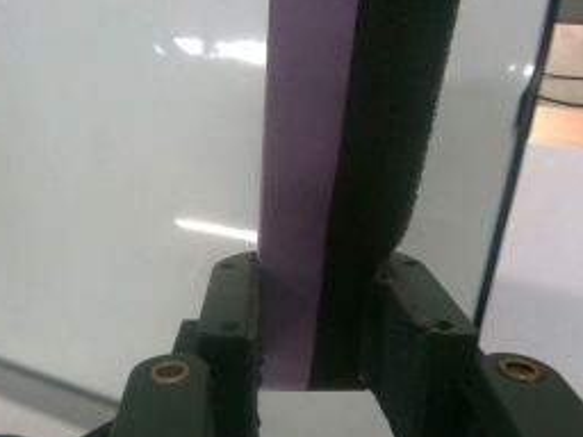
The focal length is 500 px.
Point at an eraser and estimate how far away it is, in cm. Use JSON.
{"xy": [358, 162], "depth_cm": 8.3}
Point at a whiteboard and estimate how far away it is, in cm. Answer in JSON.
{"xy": [17, 151], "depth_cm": 22.4}
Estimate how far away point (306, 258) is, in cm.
9.4
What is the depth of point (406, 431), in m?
0.08
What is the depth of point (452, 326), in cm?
7.5
